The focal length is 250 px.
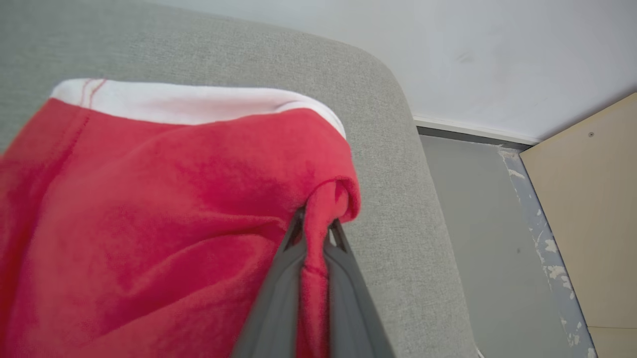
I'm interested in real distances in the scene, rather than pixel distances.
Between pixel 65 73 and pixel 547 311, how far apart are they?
1010 mm

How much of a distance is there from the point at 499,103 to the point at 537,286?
51.6cm

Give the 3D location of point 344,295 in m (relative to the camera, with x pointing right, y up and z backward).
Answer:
(0.007, -0.031, -0.064)

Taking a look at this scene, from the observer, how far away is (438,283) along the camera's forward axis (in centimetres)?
20.0

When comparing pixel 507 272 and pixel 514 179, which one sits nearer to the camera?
pixel 507 272

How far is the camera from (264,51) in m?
0.25

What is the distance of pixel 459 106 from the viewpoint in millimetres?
681

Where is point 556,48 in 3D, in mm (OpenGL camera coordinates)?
(522, 284, -504)

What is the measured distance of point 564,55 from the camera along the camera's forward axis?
0.52m

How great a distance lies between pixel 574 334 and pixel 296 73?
940 millimetres

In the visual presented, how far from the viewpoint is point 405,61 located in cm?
52.3

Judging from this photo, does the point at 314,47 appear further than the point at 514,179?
No

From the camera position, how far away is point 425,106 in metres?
0.67

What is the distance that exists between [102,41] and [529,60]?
758 millimetres

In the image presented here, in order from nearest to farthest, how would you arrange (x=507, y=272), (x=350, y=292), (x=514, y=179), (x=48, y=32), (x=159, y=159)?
1. (x=350, y=292)
2. (x=159, y=159)
3. (x=48, y=32)
4. (x=507, y=272)
5. (x=514, y=179)

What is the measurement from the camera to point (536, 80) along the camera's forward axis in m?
0.60

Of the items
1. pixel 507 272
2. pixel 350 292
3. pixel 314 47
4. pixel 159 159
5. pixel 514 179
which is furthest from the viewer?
pixel 514 179

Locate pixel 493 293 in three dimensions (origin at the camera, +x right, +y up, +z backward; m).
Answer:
(0.439, -0.284, -0.592)

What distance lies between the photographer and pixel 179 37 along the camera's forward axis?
0.22m

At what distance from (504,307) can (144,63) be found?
827mm

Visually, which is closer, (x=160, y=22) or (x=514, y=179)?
(x=160, y=22)

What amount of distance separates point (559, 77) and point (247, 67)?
0.78 metres

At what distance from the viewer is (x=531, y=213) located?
78.2 cm
